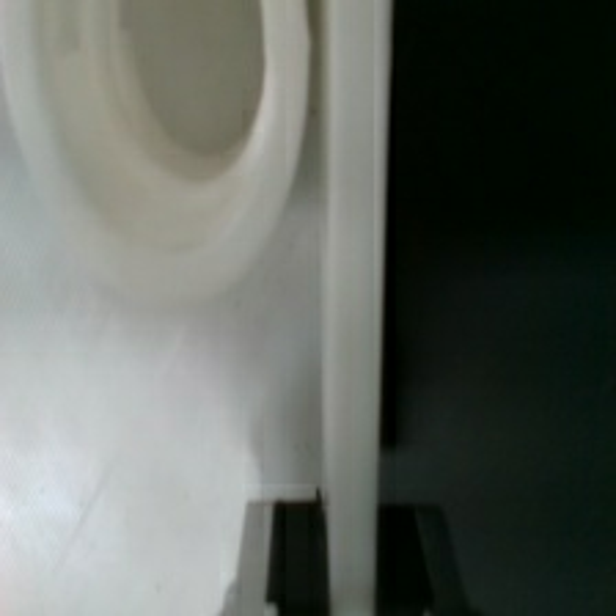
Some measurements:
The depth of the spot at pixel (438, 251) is 4.2 inches.
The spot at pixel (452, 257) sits 4.2 inches from the camera.
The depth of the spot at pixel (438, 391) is 4.5 inches.
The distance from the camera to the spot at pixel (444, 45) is 3.8 inches.
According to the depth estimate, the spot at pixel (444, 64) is 3.8 inches from the camera.
